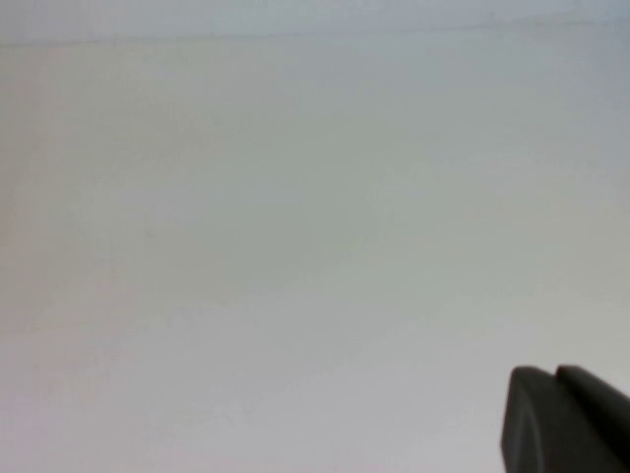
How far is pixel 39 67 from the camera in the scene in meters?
0.509

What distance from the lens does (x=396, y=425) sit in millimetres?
397

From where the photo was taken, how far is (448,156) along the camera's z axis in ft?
1.825

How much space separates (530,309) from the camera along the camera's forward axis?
0.474m

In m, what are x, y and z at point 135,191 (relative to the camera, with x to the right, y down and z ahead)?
(-0.136, -0.044, 0.458)

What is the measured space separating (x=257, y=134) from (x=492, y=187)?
0.712 feet

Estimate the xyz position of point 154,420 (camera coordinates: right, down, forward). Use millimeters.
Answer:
(-97, 104, 366)

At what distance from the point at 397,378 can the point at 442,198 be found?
18.1 cm

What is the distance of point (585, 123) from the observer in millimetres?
627

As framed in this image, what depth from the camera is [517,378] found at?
0.112 m

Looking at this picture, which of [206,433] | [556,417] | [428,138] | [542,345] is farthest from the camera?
[428,138]

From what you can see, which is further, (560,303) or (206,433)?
(560,303)

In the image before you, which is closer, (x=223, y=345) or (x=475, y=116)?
(x=223, y=345)

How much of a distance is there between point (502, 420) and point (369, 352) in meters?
0.101

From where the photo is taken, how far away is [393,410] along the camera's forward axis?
1.319 feet

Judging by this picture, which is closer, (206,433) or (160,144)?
(206,433)

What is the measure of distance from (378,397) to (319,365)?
0.045 m

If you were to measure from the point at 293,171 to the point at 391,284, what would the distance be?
12.8 cm

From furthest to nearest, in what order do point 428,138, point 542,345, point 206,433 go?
point 428,138
point 542,345
point 206,433

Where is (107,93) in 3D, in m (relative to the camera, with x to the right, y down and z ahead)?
(-0.173, -0.132, 0.509)

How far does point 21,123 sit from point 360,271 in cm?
28.9

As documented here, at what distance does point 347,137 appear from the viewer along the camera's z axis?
1.779 feet

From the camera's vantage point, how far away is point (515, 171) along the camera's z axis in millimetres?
562
